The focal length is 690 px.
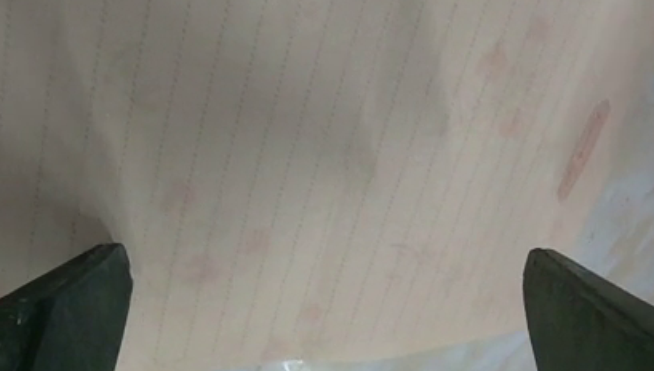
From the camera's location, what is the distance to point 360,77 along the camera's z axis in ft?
0.532

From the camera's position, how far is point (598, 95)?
209 mm

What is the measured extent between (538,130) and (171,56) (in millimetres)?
114

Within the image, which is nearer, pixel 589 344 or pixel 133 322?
pixel 589 344

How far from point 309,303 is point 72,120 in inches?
3.33

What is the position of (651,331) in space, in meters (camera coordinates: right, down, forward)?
(0.045, 0.020, 0.096)

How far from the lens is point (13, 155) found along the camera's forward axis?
0.131m

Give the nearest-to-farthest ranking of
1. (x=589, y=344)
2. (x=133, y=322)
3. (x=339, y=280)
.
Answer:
(x=589, y=344) < (x=133, y=322) < (x=339, y=280)

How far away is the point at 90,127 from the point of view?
0.444 feet

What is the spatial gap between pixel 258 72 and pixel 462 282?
0.107 m

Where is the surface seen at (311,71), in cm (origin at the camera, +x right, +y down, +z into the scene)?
(-0.4, -2.6, 15.5)

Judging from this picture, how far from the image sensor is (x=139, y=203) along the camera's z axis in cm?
14.9

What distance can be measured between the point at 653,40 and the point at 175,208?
153 mm

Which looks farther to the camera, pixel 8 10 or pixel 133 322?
pixel 133 322

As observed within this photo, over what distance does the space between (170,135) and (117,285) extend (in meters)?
0.033

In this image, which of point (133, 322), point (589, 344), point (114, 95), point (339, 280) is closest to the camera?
point (589, 344)

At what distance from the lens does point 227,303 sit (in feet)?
0.574

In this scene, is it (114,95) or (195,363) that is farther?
(195,363)

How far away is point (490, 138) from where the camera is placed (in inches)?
7.64

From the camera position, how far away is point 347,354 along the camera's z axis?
0.208m

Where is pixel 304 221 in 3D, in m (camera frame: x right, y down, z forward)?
(-0.006, 0.009, 0.175)

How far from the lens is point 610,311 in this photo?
0.105 metres

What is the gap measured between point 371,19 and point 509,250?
101mm
